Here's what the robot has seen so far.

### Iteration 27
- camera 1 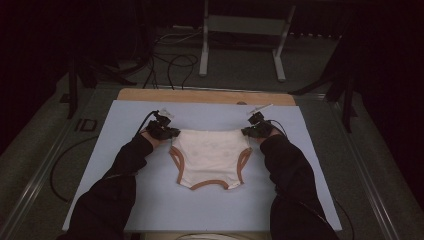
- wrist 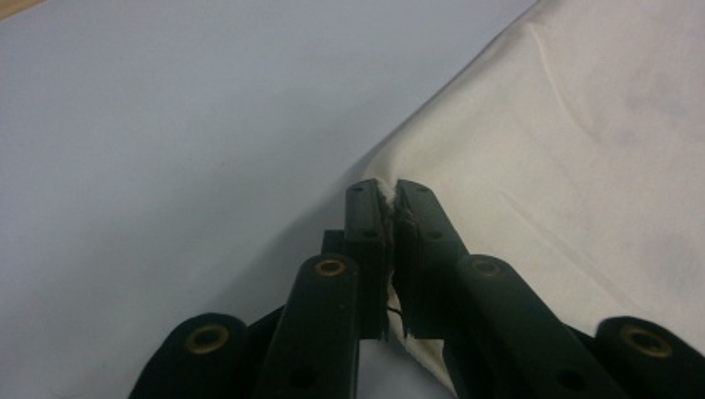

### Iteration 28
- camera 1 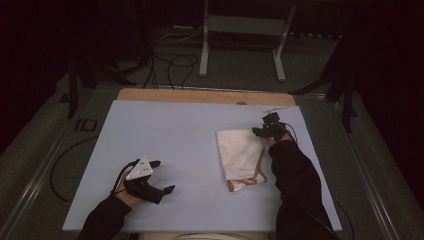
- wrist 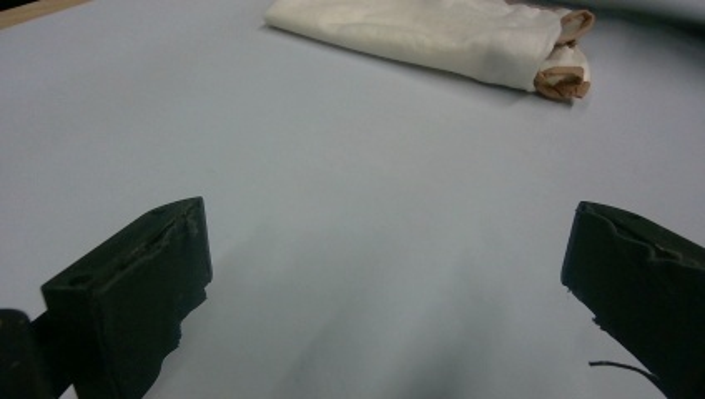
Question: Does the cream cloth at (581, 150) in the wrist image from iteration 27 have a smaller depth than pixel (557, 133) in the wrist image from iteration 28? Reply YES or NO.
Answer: YES.

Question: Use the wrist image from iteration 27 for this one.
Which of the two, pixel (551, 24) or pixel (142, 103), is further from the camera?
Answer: pixel (551, 24)

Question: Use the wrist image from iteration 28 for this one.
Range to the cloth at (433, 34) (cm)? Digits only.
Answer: 25.1

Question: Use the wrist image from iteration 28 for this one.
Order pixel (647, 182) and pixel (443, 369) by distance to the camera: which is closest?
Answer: pixel (443, 369)

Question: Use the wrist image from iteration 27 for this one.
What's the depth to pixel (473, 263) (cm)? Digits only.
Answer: 7.4

